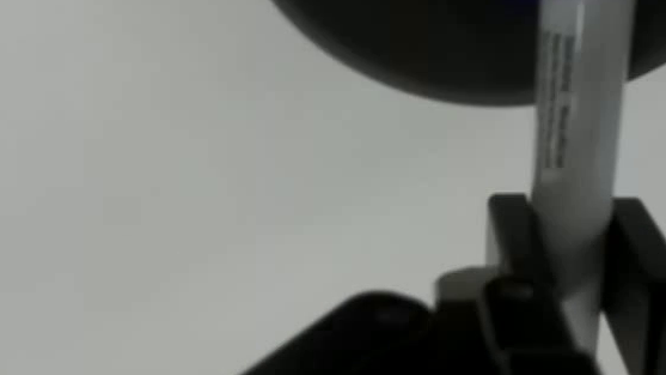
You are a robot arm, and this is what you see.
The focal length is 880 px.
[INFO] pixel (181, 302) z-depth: 49.6cm
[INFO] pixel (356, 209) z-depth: 41.0cm
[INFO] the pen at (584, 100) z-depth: 14.7cm
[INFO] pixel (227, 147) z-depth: 38.8cm
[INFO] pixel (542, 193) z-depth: 15.6cm
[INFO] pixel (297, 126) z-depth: 37.1cm
